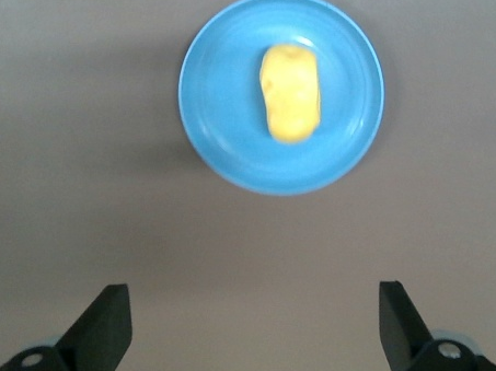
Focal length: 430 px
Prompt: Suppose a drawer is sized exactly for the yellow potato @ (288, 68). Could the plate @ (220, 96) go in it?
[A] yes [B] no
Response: B

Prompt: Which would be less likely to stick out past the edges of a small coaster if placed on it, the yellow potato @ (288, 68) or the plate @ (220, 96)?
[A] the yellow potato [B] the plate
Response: A

